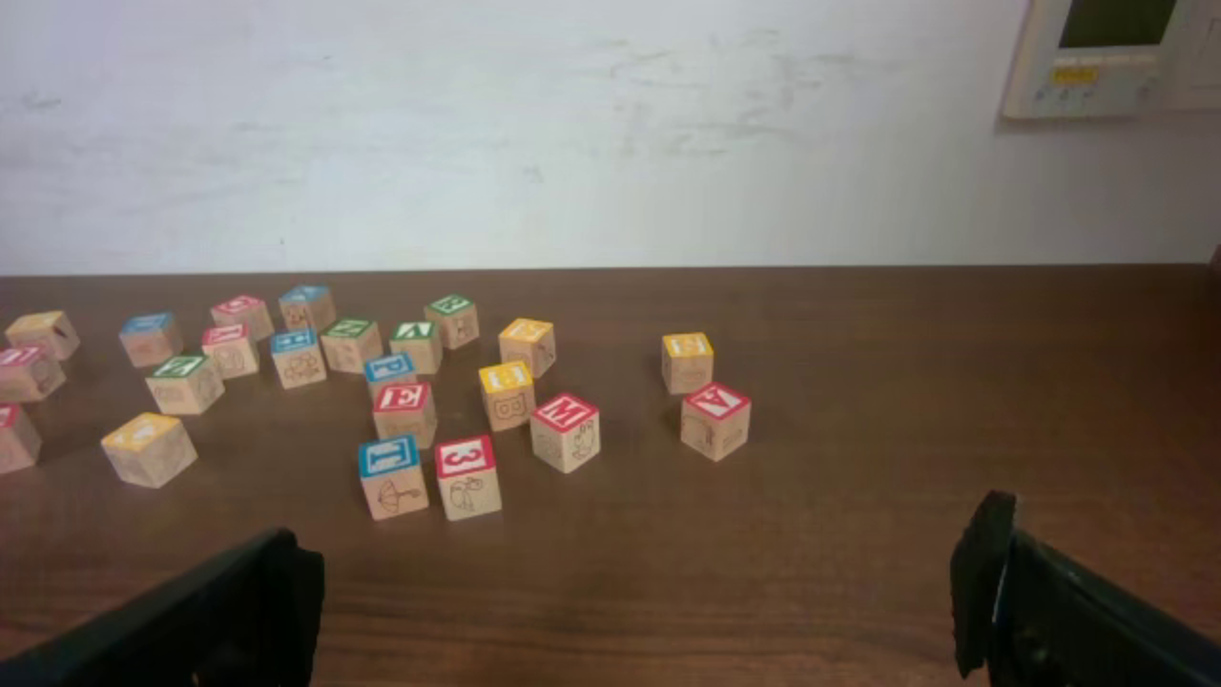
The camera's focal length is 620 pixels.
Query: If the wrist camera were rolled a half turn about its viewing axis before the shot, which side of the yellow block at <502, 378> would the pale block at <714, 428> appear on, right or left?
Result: left
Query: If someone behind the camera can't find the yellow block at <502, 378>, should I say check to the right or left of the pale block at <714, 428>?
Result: left
